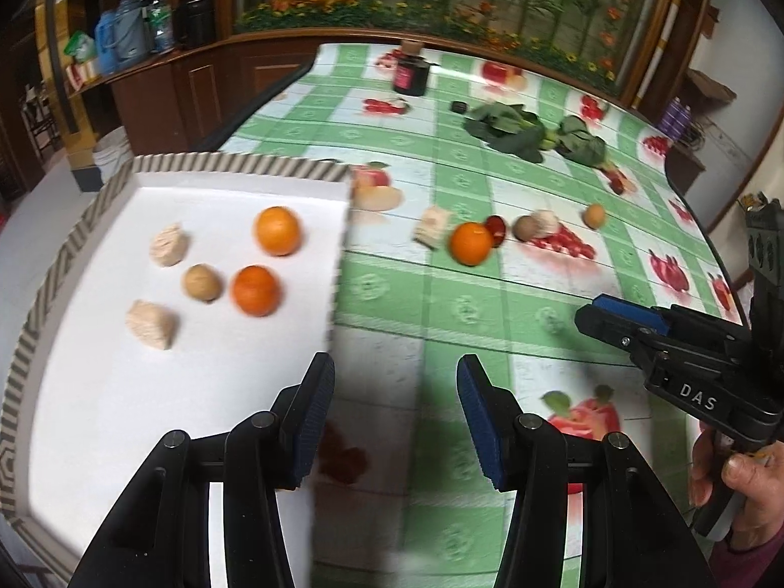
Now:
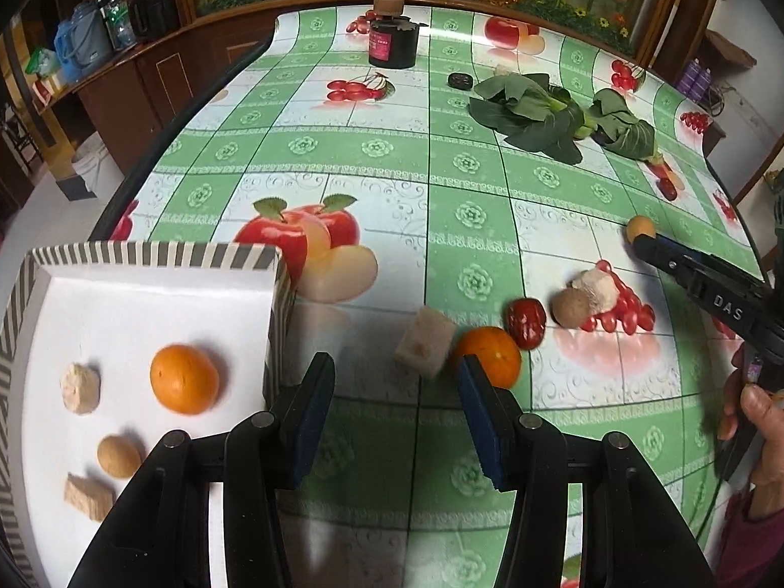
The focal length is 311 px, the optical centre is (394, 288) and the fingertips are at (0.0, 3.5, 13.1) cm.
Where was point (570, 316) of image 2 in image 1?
[524, 230]
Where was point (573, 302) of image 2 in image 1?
[525, 222]
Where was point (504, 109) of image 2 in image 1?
[488, 126]
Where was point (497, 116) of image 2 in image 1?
[483, 131]
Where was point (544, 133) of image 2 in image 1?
[515, 142]
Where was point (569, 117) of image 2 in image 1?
[535, 132]
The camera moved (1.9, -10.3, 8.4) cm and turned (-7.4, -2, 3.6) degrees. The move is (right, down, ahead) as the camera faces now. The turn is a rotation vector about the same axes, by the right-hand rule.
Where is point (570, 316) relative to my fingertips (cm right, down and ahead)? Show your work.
In image 1: (524, 230)
Lens distortion: too large to triangulate
Estimated depth: about 14.8 cm
Right of the camera: about 9.5 cm
Down from the camera: about 1.5 cm
From the fingertips = (right, down, depth) - fingertips = (9.5, 1.5, 14.8) - (0.0, 3.5, 13.1) = (9.5, -2.0, 1.7) cm
Between the fingers? no
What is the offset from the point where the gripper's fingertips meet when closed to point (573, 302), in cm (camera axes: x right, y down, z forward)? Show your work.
In image 1: (525, 222)
Lens distortion: too large to triangulate
Estimated depth: about 14.6 cm
Right of the camera: about 9.5 cm
Down from the camera: about 0.8 cm
From the fingertips = (right, down, depth) - fingertips = (9.5, 0.8, 14.6) - (0.0, 3.5, 13.1) = (9.5, -2.7, 1.5) cm
Between the fingers? no
